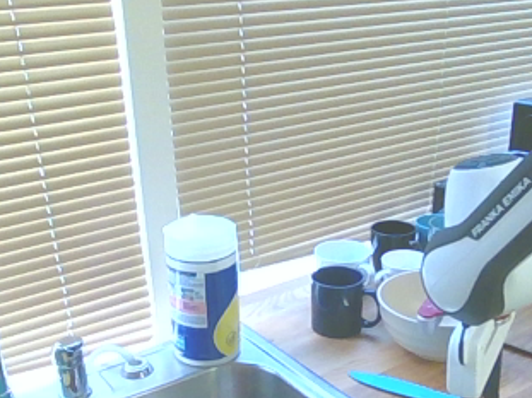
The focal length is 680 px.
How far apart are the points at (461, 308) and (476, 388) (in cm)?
15.9
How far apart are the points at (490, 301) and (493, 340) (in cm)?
20.4
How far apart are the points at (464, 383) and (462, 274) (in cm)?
18.4
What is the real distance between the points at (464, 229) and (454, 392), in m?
0.233
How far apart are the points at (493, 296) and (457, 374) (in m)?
0.165
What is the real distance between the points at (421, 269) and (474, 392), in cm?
17.5
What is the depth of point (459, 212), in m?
0.735
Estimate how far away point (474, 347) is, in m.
0.740
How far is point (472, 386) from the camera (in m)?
0.751
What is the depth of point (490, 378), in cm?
89.4
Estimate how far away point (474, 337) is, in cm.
74.6
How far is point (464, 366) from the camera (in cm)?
74.8
